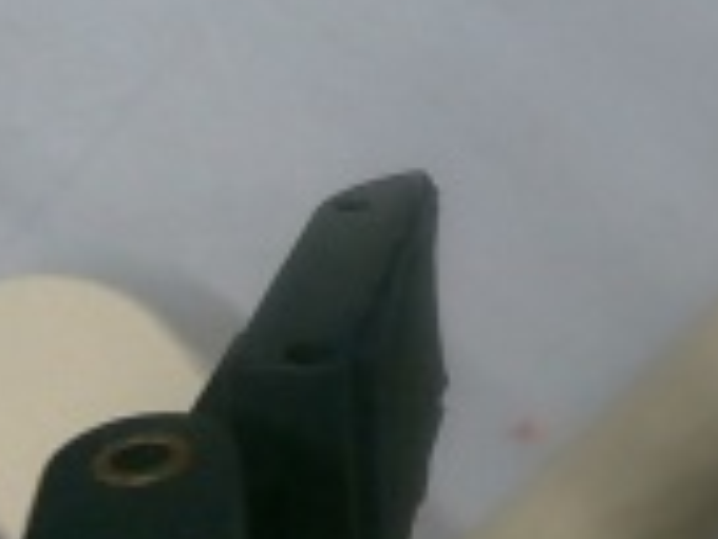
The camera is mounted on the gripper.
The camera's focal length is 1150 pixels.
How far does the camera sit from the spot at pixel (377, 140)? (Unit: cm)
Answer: Around 18.0 cm.
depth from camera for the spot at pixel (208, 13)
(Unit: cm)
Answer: It's roughly 19.8 cm from the lens.
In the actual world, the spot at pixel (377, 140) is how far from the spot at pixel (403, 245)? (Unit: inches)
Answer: Looks like 3.5 in.
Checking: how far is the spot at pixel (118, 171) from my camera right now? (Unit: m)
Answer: The depth is 0.189 m.
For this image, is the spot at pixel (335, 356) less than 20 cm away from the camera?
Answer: yes
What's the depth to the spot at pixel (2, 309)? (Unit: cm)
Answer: The spot at pixel (2, 309) sits about 17.5 cm away.
